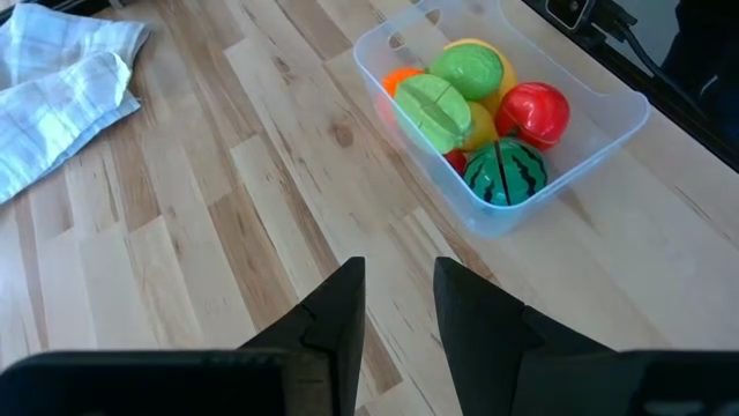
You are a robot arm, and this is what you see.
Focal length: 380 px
[request] Pixel (639, 141) — depth?
[reply] about 32.4 centimeters
[request] Which one is more distant from the lens: pixel (111, 340) or pixel (442, 292)?
[reply] pixel (111, 340)
[request] I need to know: is pixel (395, 321) nearer the camera than pixel (104, 57) is?
[reply] yes
[request] Pixel (316, 339) — depth?
[reply] about 6.1 centimeters
[request] For this image, determine the depth of pixel (557, 120).
[reply] about 29.5 centimeters
